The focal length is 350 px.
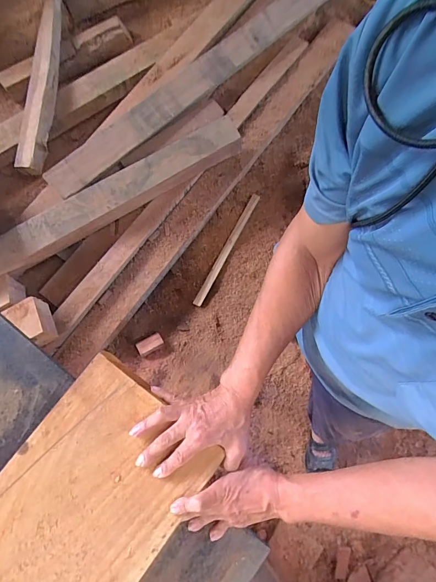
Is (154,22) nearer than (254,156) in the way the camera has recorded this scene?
No

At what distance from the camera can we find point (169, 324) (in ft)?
4.74

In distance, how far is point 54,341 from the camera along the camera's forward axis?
1.25 metres

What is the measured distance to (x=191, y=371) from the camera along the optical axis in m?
1.38

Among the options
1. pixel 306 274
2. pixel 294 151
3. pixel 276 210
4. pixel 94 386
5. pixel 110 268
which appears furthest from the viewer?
pixel 294 151

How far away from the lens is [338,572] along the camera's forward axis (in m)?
1.22

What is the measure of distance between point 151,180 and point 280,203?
22.77 inches

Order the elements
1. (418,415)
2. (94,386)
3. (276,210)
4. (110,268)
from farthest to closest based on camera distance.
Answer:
(276,210), (110,268), (94,386), (418,415)

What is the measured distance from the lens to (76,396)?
0.51 m

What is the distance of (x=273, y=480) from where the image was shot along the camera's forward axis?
0.48 m

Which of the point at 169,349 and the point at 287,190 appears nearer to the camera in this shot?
the point at 169,349

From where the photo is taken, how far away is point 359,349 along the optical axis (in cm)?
38.7

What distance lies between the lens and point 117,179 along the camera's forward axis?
130.1 cm

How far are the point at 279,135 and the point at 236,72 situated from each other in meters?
0.35

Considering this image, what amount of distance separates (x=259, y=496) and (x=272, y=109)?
1.64m

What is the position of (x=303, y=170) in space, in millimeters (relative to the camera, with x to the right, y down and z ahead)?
(397, -562, 1620)

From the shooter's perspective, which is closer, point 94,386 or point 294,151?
point 94,386

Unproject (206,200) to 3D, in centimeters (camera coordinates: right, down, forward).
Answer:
(-5.0, -37.9, 146.2)

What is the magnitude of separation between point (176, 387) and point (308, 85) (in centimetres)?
156.4

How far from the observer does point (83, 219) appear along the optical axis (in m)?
1.28

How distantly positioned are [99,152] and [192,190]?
39.0 centimetres

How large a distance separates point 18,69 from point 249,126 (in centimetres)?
101.7

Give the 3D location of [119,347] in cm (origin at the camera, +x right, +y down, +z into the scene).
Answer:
(-39.1, 22.4, 137.9)
